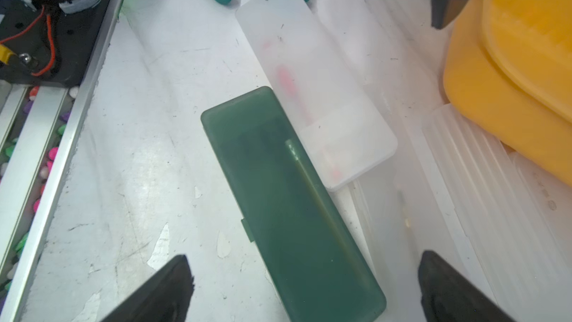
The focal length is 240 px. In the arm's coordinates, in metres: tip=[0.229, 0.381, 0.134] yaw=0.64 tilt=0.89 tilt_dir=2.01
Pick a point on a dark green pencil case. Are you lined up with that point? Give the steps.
Dark green pencil case: at (293, 217)
Spot straight below the gripper: (273, 254)
Gap right in the image: about 0.015 m
Gap up in the image: about 0.025 m
Image right, in the arm's axes = (cos(yaw), sin(yaw)) = (cos(0.64), sin(0.64)) = (0.802, 0.597)
Image up, in the arm's axes = (-sin(yaw), cos(yaw)) = (-0.597, 0.802)
Move = gap right * image right + gap up * image up = 0.015 * (0.802, 0.597) + 0.025 * (-0.597, 0.802) = (-0.003, 0.029) m
Target = tip + move = (0.229, 0.381) + (-0.003, 0.029) = (0.226, 0.410) m
Length of the move = sqrt((-0.003)^2 + 0.029^2) = 0.029 m
Lined up (within 0.02 m)? 0.029 >= 0.02, so no
